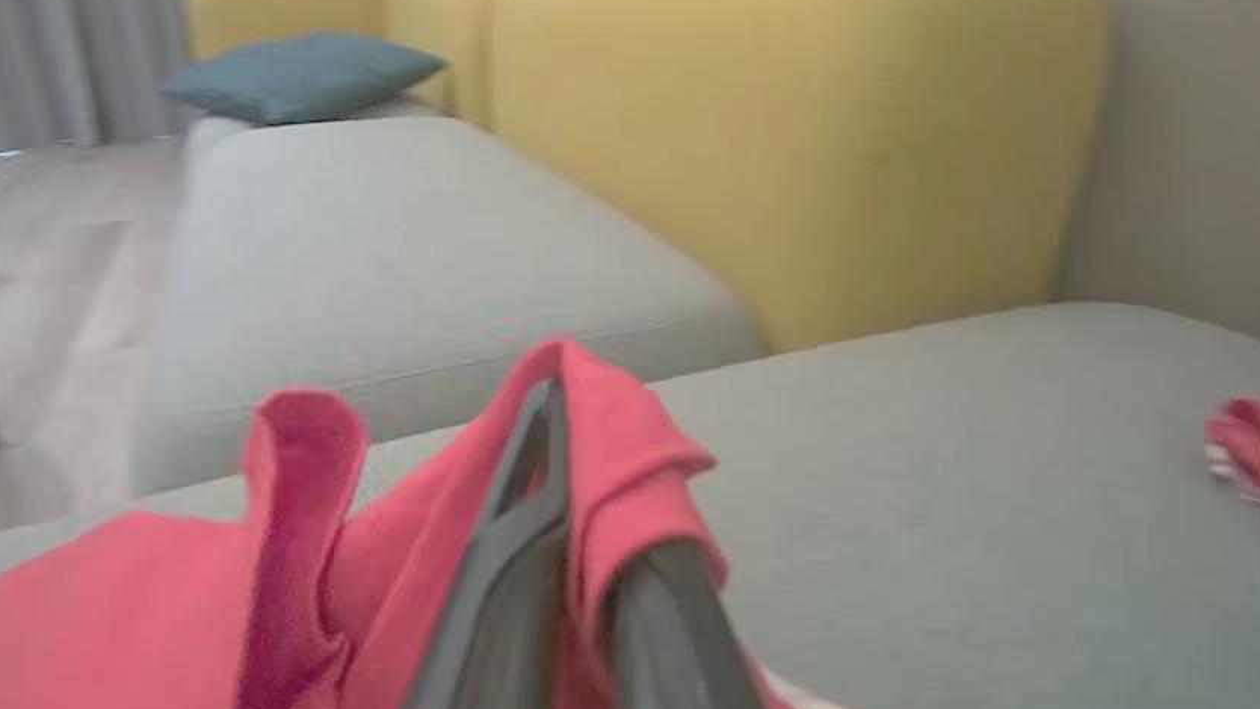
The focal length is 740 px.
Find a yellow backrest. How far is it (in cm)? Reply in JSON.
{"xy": [807, 83], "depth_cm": 66.0}
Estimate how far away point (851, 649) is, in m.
0.288
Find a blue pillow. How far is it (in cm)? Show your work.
Pixel: (316, 76)
Endpoints: (175, 101), (436, 57)
Apparent span = sqrt((436 - 175)^2 + (101 - 57)^2) = 265 px
Actual span ≈ 59.5 cm
Depth = focal length * actual span / apparent span = 740 * 59.5 / 265 = 166.2 cm
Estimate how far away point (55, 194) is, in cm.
243.8
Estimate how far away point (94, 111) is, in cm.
315.0
